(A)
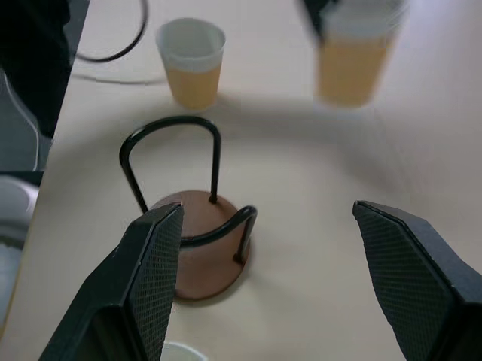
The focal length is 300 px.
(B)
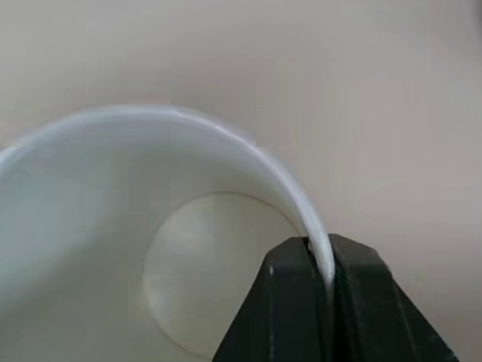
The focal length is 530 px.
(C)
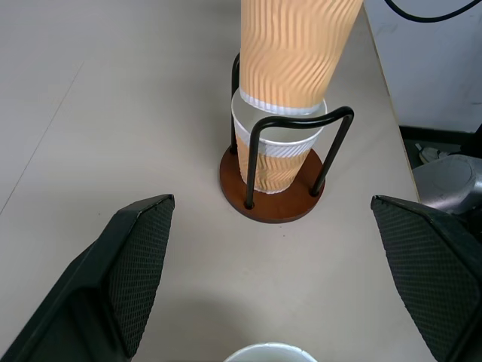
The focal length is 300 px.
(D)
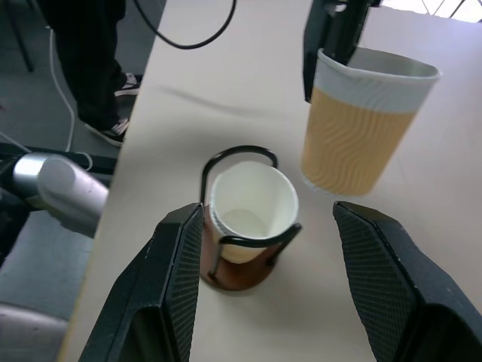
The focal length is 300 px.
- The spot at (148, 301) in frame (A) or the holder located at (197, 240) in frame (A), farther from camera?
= holder located at (197, 240) in frame (A)
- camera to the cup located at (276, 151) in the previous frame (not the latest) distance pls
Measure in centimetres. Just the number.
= 21.5
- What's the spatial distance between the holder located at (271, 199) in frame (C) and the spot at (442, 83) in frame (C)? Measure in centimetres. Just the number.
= 99.7
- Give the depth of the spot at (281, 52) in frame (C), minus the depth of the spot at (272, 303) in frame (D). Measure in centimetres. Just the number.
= -13.3
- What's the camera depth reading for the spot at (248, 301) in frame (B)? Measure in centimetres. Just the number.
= 7.3
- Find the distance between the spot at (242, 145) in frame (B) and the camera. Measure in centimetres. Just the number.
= 8.2
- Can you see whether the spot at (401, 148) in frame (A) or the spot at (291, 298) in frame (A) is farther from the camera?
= spot at (401, 148) in frame (A)
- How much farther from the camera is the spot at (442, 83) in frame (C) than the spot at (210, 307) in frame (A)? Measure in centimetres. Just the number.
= 71.3
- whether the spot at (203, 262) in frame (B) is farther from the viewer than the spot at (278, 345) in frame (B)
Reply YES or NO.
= YES
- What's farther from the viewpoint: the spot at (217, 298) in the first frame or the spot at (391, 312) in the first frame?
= spot at (217, 298) in the first frame
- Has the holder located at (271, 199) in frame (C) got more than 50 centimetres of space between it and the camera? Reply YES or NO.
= NO
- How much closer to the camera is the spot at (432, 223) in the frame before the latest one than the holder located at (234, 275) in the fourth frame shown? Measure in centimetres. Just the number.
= 22.5
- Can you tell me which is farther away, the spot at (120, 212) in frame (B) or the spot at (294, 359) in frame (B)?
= spot at (120, 212) in frame (B)
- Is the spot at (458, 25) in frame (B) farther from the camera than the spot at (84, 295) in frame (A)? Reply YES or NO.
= YES
